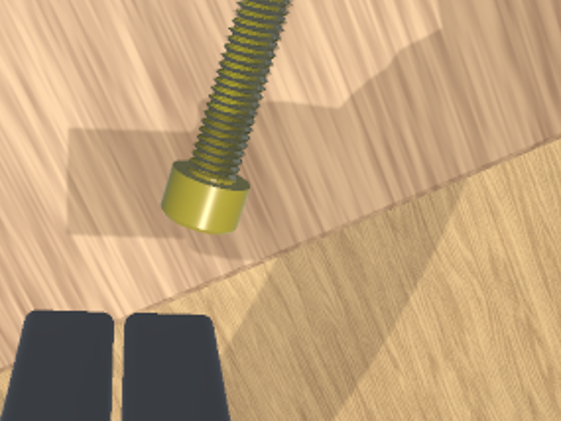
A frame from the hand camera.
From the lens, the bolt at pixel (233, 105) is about 17.2 centimetres away.
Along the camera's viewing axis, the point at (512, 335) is 107.0 centimetres out.
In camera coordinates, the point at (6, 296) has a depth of 19.1 centimetres.
